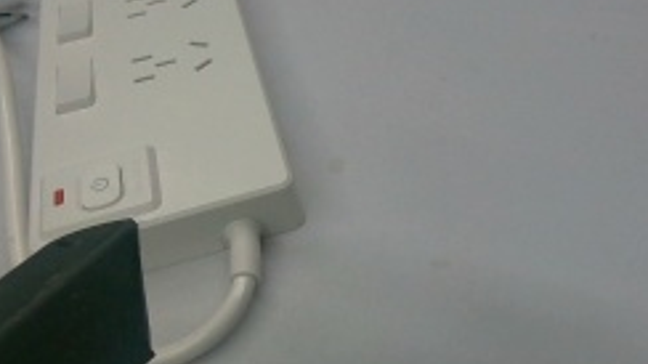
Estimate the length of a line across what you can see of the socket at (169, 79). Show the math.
Physical size: about 8.5 cm
Edge pixels: (35, 113), (254, 59)
Apparent size = sqrt((254 - 35)^2 + (113 - 59)^2) = 226 px
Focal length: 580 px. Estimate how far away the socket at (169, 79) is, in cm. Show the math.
Distance from the camera = focal length * physical size / apparent size = 580 * 8.5 / 226 = 21.8 cm
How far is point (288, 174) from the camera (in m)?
0.194
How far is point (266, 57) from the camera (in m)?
0.268
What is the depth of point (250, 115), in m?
0.210
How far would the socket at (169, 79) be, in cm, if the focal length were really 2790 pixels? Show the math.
Distance from the camera = focal length * physical size / apparent size = 2790 * 8.5 / 226 = 104.9 cm
